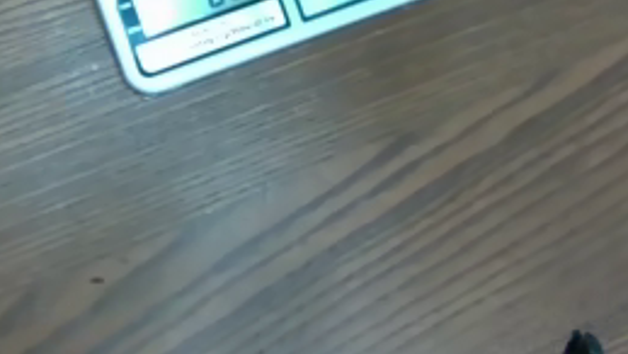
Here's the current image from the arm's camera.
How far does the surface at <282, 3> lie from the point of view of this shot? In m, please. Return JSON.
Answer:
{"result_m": 0.336}
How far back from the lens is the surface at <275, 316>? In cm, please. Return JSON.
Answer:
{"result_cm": 35.0}
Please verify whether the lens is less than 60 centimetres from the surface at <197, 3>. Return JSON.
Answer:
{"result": true}
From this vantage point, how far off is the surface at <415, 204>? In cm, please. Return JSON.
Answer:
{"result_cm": 36.6}
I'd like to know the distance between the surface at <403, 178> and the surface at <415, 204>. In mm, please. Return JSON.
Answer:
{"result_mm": 13}
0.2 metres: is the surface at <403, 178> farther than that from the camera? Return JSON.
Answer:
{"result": true}
